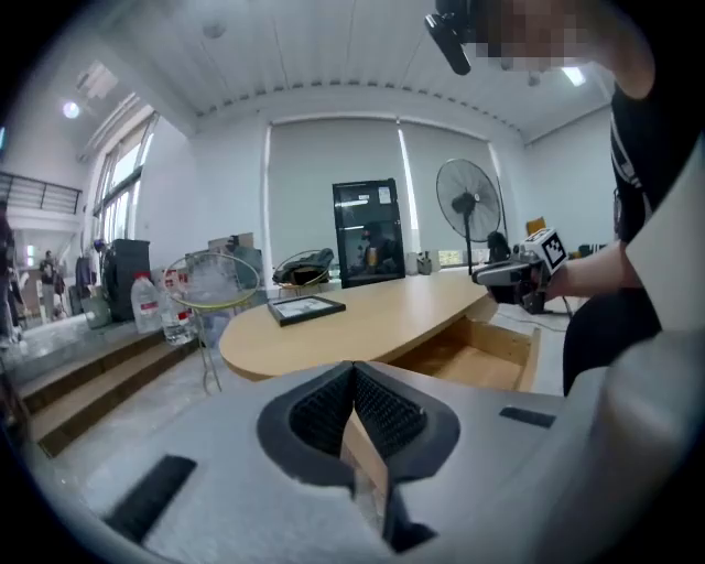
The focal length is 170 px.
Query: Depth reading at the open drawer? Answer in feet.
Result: 0.9 ft
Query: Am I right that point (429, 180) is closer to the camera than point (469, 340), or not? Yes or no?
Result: No
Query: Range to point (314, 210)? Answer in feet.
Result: 6.0 ft
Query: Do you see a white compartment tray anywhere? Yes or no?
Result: No
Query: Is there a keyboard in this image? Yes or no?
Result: No
